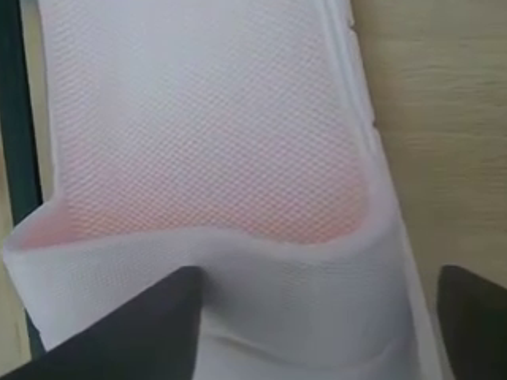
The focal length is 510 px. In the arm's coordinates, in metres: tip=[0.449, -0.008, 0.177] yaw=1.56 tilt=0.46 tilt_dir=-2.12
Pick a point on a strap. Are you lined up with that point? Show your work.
Strap: pixel (282, 303)
Spot straight below the gripper: (329, 279)
Error right in the image ~ -0.011 m
Error up in the image ~ -0.007 m
Image right, in the arm's axes = (cos(yaw), sin(yaw)) = (cos(1.56), sin(1.56)) = (0.011, 1.000)
Image up, in the arm's axes = (-sin(yaw), cos(yaw)) = (-1.000, 0.011)
Move = error right * image right + error up * image up = -0.011 * (0.011, 1.000) + (-0.007) * (-1.000, 0.011) = (0.007, -0.011) m
Target = tip + move = (0.449, -0.008) + (0.007, -0.011) = (0.456, -0.019) m
Length of the move = sqrt(0.007**2 + (-0.011)**2) = 0.013 m
Lined up (within 0.02 m)? 0.013 < 0.02, so yes
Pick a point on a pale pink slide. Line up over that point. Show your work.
Pale pink slide: pixel (187, 81)
Spot straight below the gripper: (329, 279)
Error right in the image ~ -0.041 m
Error up in the image ~ 0.045 m
Image right, in the arm's axes = (cos(yaw), sin(yaw)) = (cos(1.56), sin(1.56)) = (0.011, 1.000)
Image up, in the arm's axes = (-sin(yaw), cos(yaw)) = (-1.000, 0.011)
Move = error right * image right + error up * image up = -0.041 * (0.011, 1.000) + 0.045 * (-1.000, 0.011) = (-0.045, -0.041) m
Target = tip + move = (0.449, -0.008) + (-0.045, -0.041) = (0.404, -0.049) m
Length of the move = sqrt((-0.045)**2 + (-0.041)**2) = 0.061 m
Lined up before the move (within 0.02 m)? 0.061 >= 0.02, so no
